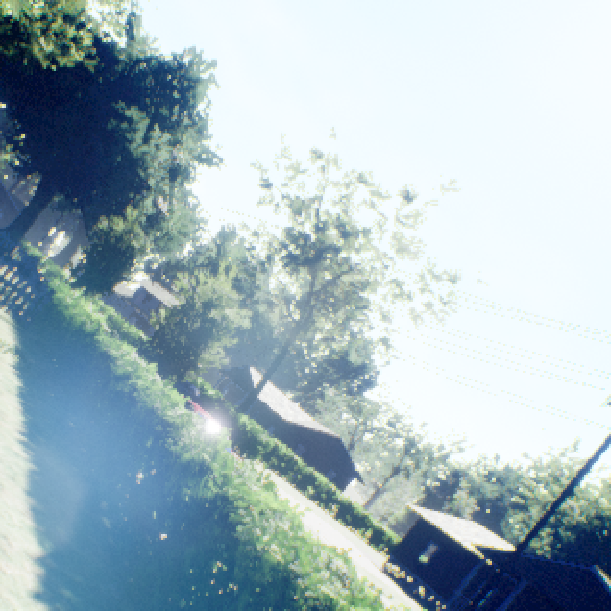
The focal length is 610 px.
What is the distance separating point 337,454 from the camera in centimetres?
6542

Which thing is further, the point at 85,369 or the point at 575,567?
the point at 575,567

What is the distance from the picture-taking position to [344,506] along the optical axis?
57.8 meters

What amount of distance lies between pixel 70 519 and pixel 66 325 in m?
11.9

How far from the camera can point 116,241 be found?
35.0m

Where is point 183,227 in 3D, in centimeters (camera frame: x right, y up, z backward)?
(-1319, 793, -6505)

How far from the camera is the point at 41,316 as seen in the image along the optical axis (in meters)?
21.7

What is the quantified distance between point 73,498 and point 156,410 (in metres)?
1.70

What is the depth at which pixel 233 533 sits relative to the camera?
205 inches

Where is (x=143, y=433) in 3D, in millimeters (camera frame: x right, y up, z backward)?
(-2238, -1759, -8031)

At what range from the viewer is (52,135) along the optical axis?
52.7 m

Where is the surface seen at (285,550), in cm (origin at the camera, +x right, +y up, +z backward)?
(-18, -205, -495)

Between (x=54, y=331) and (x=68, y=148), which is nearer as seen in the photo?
(x=54, y=331)

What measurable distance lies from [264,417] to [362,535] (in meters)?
16.2

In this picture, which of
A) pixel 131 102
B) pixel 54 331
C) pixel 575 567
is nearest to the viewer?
pixel 54 331

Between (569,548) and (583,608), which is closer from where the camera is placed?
(583,608)

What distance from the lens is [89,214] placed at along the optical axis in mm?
64559

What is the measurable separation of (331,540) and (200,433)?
85.4 feet

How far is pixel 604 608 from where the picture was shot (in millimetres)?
27975

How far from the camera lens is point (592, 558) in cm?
6060

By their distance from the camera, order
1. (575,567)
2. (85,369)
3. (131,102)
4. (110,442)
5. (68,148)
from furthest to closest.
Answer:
(131,102) → (68,148) → (575,567) → (85,369) → (110,442)

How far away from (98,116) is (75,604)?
56839mm

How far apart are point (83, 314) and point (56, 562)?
1184 cm
